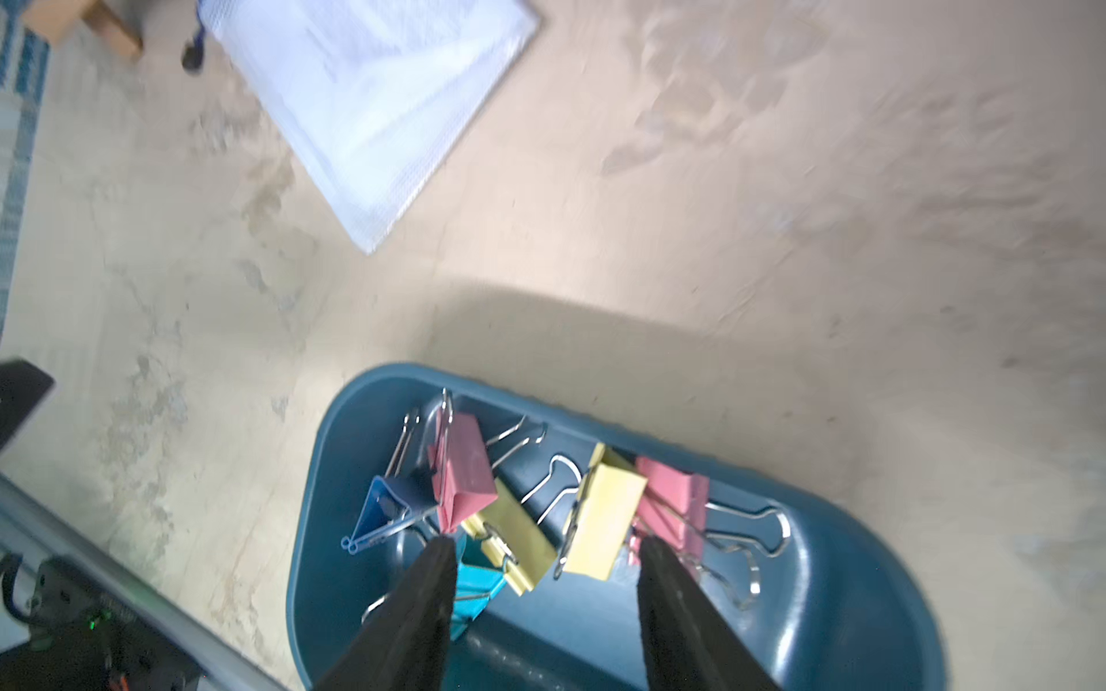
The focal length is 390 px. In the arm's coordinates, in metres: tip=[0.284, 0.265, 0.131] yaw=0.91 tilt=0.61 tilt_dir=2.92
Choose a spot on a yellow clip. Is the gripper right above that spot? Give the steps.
Yellow clip: pixel (605, 520)
Going straight down, the gripper lands at: (603, 475)
Gap right in the picture ~ 0.001 m
Gap up in the picture ~ -0.019 m
Picture right, in the arm's axes = (cos(yaw), sin(yaw)) = (cos(0.91), sin(0.91)) = (0.614, 0.790)
Picture up, in the arm's axes = (-sin(yaw), cos(yaw)) = (-0.790, 0.614)
Move = gap right * picture right + gap up * picture up = 0.001 * (0.614, 0.790) + (-0.019) * (-0.790, 0.614) = (0.016, -0.011) m
Goal = tip + move = (0.284, 0.265) + (0.016, -0.011) = (0.300, 0.254) m
Distance to move = sqrt(0.016**2 + (-0.011)**2) = 0.019 m
Lined up (within 0.02 m)? 0.019 < 0.02, so yes
